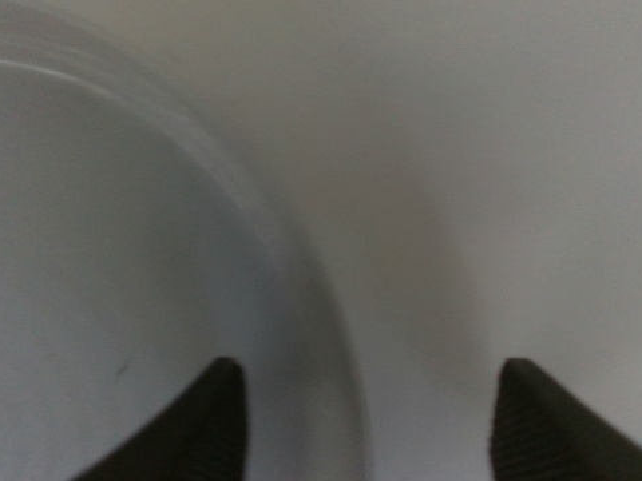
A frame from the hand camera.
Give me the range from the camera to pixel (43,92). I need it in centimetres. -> 14.1 cm
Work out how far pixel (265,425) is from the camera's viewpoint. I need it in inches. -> 5.2 in
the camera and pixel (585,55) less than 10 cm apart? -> No
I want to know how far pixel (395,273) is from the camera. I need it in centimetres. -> 12.9 cm
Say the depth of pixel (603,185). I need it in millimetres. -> 124 mm
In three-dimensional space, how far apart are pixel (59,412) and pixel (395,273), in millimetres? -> 82 mm
